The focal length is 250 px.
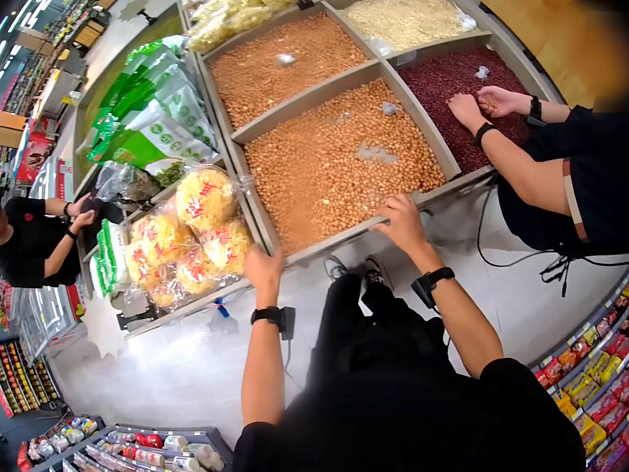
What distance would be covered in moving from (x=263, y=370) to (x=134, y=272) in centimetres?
51.2

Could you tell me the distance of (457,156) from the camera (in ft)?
1.94

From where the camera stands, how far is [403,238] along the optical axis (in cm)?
48.6

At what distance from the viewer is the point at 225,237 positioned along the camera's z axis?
600 mm

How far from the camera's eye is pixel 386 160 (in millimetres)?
649

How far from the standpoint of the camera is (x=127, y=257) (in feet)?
1.91

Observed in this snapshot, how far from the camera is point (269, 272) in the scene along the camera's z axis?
52.3 centimetres

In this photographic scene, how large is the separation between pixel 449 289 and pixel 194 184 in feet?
1.92

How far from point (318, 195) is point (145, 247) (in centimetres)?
50.9

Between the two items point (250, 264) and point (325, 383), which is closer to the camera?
point (325, 383)

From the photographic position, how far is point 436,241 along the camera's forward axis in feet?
4.39

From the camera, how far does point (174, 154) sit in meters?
0.56

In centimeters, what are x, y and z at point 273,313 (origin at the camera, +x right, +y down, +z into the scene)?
(-7.8, 14.8, 46.0)

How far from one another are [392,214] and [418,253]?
0.317 ft

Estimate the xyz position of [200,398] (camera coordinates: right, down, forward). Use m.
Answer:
(-1.044, 1.480, 1.773)

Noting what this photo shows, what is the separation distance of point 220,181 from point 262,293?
0.28 m

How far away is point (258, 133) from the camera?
0.69 meters

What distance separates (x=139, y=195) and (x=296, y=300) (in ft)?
3.50

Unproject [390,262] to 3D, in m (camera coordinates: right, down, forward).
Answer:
(0.472, 0.159, 1.516)
